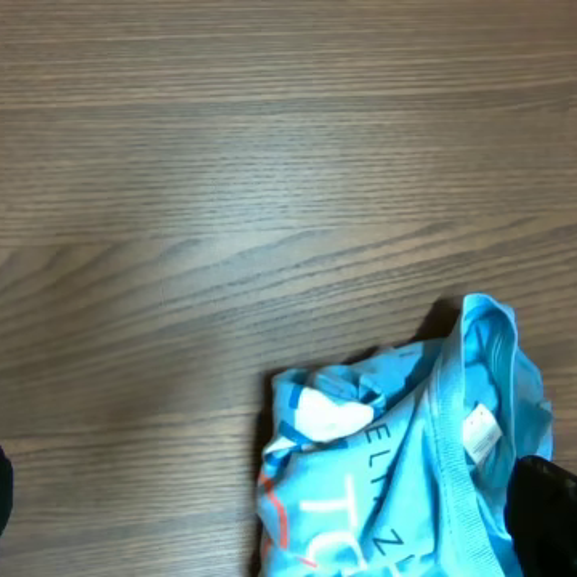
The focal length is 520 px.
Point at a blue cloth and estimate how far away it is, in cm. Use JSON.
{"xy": [380, 502], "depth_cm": 33.5}
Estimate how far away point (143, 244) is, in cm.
35.1
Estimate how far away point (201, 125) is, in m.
0.355
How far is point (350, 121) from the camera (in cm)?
37.4
